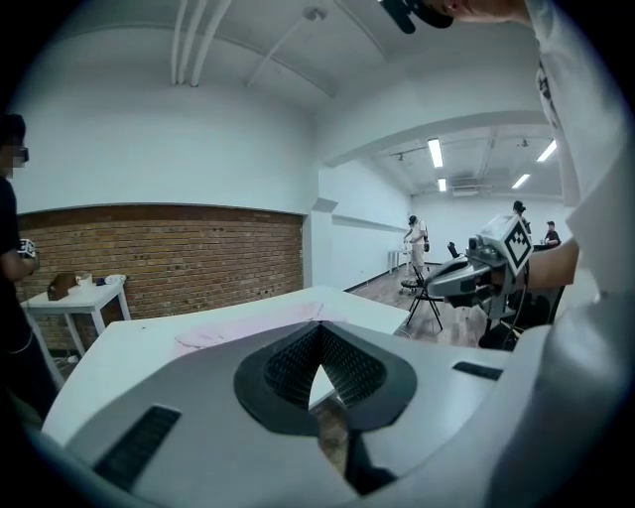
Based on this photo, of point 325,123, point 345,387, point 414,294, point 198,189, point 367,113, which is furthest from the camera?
point 414,294

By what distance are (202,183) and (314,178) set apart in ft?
4.267

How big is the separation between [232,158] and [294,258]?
1.420 m

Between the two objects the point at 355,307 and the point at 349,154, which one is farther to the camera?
the point at 349,154

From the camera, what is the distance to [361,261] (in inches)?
128.59

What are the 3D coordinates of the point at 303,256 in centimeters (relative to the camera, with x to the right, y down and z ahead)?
(-20.5, 10.7, 212.7)

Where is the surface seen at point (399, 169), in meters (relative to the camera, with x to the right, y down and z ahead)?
(2.370, -2.315, 3.726)

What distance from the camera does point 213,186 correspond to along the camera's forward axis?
1.193 metres

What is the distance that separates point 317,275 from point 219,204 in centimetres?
146.6

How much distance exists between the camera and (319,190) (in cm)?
184.0

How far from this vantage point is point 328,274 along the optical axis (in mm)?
2220

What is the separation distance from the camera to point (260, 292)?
5.620 feet

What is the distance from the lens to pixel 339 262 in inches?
107.72

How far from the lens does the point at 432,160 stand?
3017 millimetres

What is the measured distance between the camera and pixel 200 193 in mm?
1121

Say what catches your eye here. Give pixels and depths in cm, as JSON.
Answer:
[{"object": "pale pink strip", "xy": [249, 324], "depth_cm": 49.2}]

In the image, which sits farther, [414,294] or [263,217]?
[414,294]

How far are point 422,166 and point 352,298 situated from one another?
4.643m
